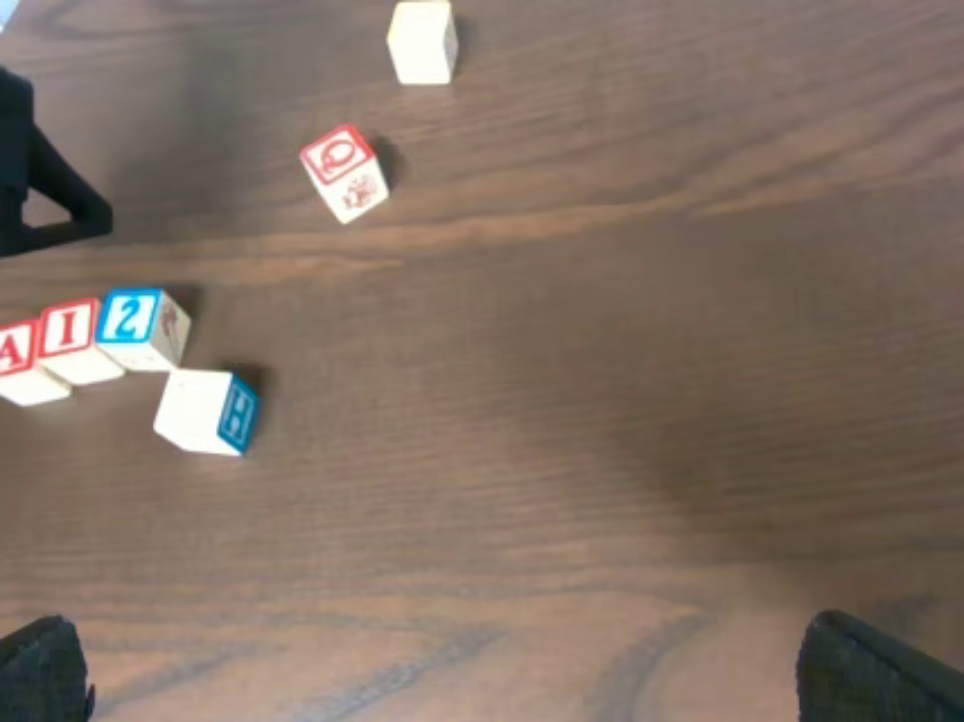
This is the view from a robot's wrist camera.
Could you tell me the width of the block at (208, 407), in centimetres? around 4.1 centimeters
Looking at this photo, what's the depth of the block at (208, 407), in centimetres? around 31.8 centimeters
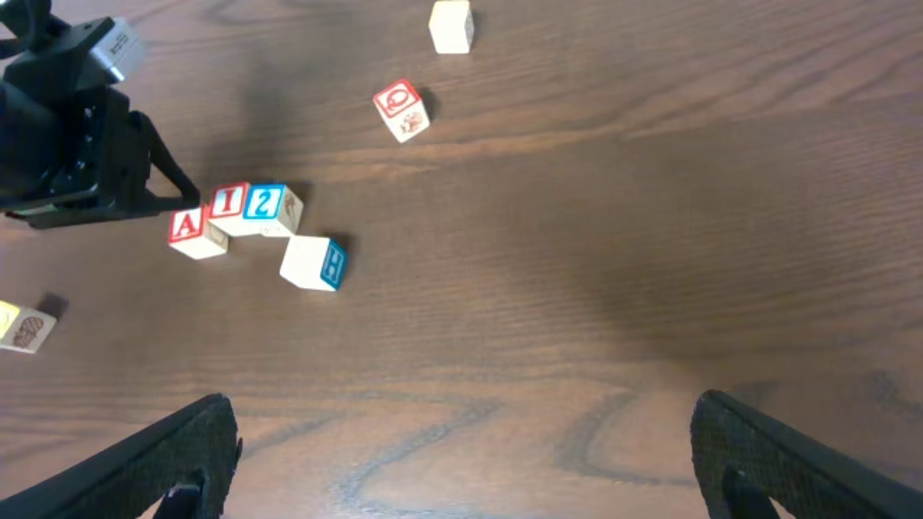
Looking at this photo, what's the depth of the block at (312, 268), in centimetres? around 31.6 centimeters
